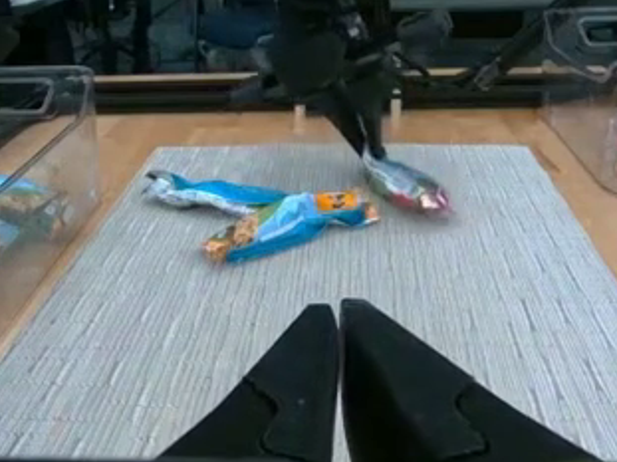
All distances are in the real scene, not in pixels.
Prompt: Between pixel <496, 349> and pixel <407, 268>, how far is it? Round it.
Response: about 9 cm

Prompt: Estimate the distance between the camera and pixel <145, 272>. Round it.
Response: about 43 cm

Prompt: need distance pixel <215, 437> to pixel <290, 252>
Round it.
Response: about 38 cm

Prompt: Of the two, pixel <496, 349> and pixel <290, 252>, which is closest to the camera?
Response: pixel <496, 349>

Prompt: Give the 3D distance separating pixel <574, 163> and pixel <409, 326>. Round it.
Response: about 30 cm

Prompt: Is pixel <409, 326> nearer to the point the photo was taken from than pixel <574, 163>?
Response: yes

